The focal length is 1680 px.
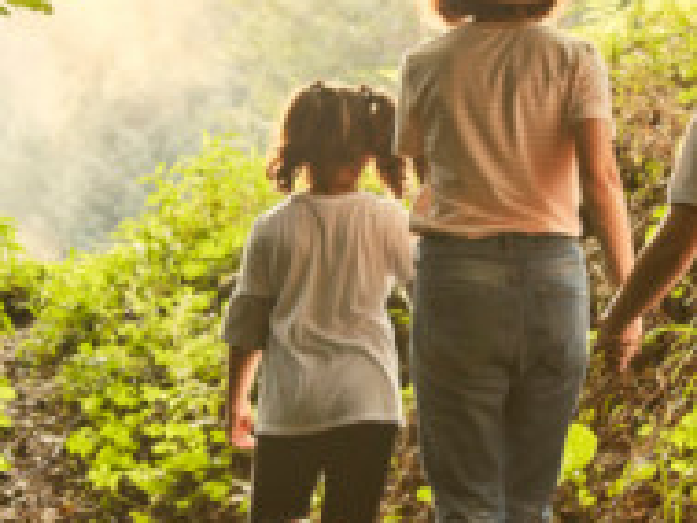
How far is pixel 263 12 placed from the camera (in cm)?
4062

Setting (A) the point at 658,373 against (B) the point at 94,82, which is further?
(B) the point at 94,82

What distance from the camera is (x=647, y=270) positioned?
3.85 metres

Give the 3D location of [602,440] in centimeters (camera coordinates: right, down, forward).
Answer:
(102, 71, 677)

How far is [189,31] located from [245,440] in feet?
179

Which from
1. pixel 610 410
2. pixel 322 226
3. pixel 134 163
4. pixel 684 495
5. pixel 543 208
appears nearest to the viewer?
pixel 543 208

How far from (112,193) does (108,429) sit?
43.8 m

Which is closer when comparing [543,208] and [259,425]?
[543,208]

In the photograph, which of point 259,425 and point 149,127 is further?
point 149,127

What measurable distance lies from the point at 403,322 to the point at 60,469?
221 cm

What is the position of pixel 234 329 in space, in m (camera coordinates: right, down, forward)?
(-0.34, 0.20, 5.05)

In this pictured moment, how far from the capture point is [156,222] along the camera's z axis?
515 inches

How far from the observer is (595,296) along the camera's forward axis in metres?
7.72

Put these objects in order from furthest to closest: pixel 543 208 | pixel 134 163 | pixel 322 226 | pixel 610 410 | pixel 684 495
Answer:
pixel 134 163, pixel 610 410, pixel 684 495, pixel 322 226, pixel 543 208

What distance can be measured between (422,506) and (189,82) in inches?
1937

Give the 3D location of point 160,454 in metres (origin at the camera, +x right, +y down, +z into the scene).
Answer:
(-1.00, 1.03, 8.96)

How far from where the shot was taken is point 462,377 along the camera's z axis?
4.05 m

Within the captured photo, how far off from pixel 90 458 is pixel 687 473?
431 centimetres

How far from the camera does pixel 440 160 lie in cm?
415

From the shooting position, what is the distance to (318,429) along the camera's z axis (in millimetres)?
4849

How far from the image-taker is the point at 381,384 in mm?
4908

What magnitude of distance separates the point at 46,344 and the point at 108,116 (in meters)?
45.5

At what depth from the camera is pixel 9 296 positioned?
14399 mm
